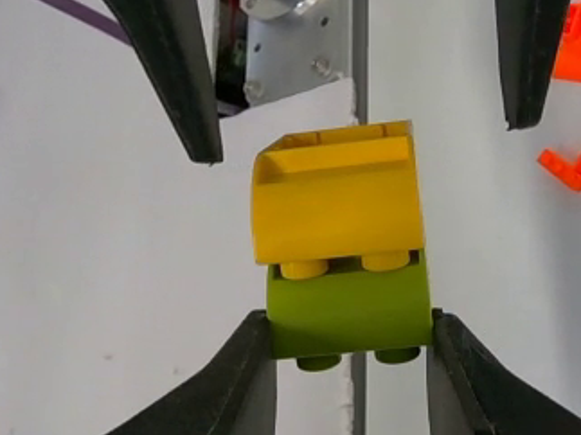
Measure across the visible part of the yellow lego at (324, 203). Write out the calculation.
Real size ≈ 3.1 cm
Edge pixels: (252, 211), (418, 193)
Apparent size = √((418 - 252)² + (211 - 193)²) = 167 px
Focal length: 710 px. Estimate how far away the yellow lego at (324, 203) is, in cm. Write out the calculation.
Depth = focal length · real size / apparent size = 710 · 3.1 / 167 = 13.2 cm
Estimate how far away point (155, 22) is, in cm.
13.6
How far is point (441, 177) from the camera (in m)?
0.378
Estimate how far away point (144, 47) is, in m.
0.140
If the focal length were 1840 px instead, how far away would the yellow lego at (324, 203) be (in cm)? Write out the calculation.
Depth = focal length · real size / apparent size = 1840 · 3.1 / 167 = 34.2 cm
